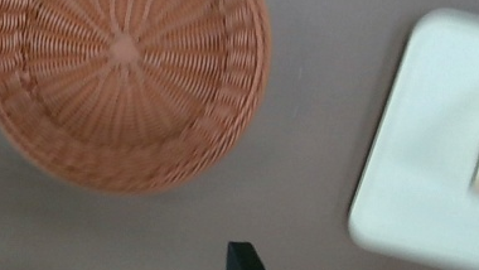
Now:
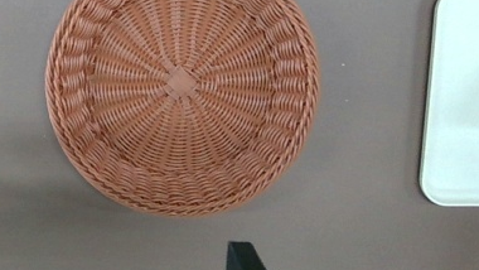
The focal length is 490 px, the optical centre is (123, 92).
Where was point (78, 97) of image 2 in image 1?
[13, 40]
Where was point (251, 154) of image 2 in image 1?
[181, 143]
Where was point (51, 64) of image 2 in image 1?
out of view
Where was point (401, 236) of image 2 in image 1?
[317, 264]
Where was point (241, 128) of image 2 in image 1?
[177, 113]
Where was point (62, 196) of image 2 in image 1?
out of view
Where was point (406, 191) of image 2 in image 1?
[334, 219]
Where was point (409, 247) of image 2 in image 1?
out of view
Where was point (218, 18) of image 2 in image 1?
out of view
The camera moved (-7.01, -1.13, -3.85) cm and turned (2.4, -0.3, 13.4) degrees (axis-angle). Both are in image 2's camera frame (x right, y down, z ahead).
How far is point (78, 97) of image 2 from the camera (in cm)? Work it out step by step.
Same point in image 1: (13, 40)
Lens distortion: small
With the camera's turn undone = (13, 40) rotated by (-2.4, 0.3, -13.4) degrees = (9, 87)
Shift in x = 9 - 78 = -69 px
Pixels from centre = 9 - 123 = -114 px
Depth = (focal length * move right - pixels from centre * move ahead) / shift = (490 * (-7.01) - (-114) * (-3.85)) / (-69) = (-3434.9 - 438.9) / (-69) = -3873.8 / (-69) = 56.1 cm
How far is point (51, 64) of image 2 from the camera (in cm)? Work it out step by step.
Same point in image 1: out of view, so can't triangulate
Depth ≈ 52.4 cm
